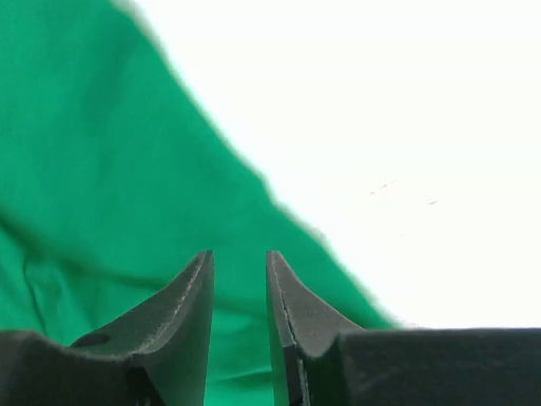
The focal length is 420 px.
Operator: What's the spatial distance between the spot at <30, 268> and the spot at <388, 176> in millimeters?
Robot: 189 millimeters
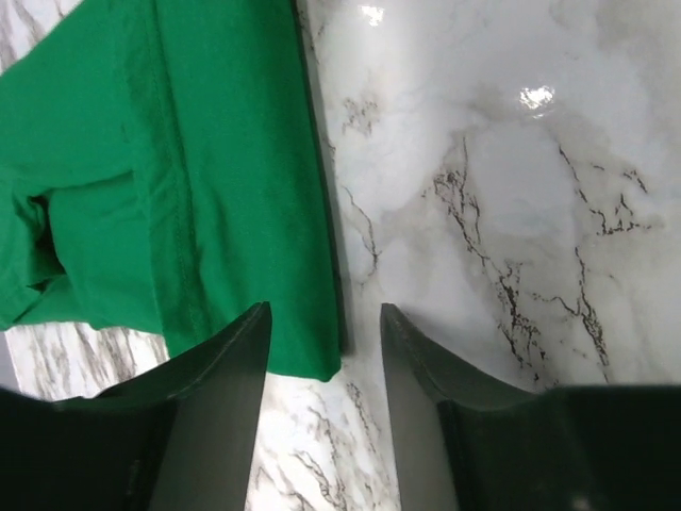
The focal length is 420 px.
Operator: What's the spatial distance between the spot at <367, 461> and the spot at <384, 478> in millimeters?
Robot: 10 millimeters
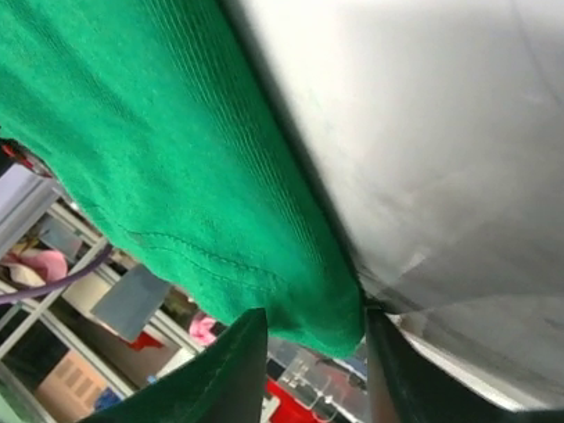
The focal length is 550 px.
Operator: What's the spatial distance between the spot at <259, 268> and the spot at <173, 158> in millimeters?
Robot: 39 millimeters
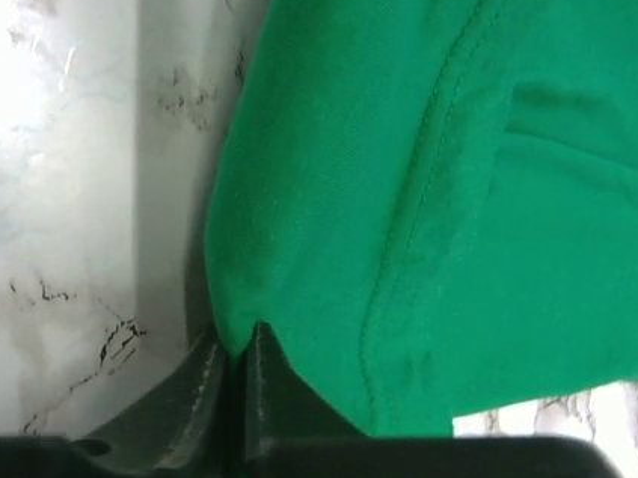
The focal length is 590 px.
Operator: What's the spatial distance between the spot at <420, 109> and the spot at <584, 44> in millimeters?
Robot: 89 millimeters
